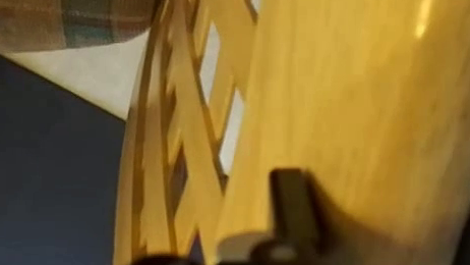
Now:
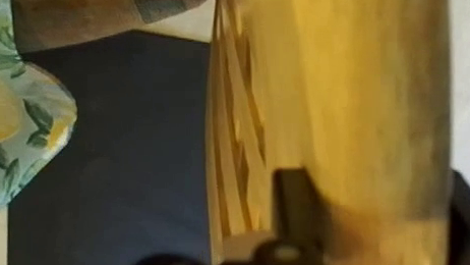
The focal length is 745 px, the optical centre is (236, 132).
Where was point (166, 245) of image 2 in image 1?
out of view
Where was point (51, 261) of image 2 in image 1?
out of view
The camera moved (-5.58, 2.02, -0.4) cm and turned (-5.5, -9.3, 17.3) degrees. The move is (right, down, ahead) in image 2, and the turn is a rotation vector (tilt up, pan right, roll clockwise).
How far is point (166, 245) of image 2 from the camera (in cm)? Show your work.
Same point in image 1: out of view, so can't triangulate
Depth ~ 151.4 cm
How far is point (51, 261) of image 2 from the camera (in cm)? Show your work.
Same point in image 1: out of view, so can't triangulate
Depth ~ 157.3 cm
